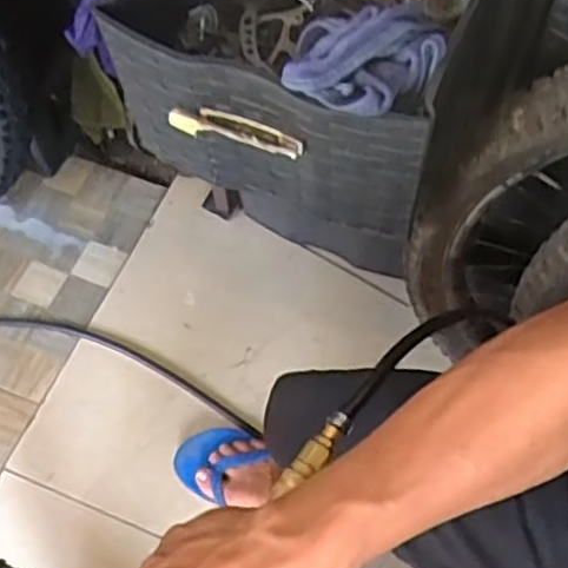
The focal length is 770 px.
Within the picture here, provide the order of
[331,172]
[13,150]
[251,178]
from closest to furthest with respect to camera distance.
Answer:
[331,172] → [251,178] → [13,150]

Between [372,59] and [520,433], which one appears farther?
[372,59]

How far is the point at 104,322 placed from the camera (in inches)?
45.59

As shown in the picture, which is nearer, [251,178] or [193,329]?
[251,178]

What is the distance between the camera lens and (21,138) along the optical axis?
0.996m

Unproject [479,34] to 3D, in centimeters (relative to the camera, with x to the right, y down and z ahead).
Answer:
(19.6, -25.0, 76.5)

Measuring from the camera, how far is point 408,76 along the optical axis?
609 mm

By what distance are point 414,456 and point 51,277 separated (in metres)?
0.897

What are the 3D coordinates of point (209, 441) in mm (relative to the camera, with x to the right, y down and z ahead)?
(-101, 213, 1047)

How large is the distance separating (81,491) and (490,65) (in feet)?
2.470

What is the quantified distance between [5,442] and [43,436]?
0.168ft

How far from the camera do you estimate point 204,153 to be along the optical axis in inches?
28.94

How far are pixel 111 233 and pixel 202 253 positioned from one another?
6.14 inches

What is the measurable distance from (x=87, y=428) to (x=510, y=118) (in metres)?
0.729

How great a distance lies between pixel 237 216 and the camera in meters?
1.225

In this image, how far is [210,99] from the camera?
2.172 feet

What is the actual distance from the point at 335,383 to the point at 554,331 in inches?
9.50

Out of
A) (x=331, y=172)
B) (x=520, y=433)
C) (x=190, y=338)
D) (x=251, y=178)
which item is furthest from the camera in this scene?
(x=190, y=338)

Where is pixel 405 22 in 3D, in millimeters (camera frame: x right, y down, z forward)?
(97, -207, 606)

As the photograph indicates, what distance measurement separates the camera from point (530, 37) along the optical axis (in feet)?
2.516

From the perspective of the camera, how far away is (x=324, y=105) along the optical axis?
1.915 ft

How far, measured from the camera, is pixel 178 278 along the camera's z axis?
46.78 inches

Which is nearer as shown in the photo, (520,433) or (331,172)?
(520,433)
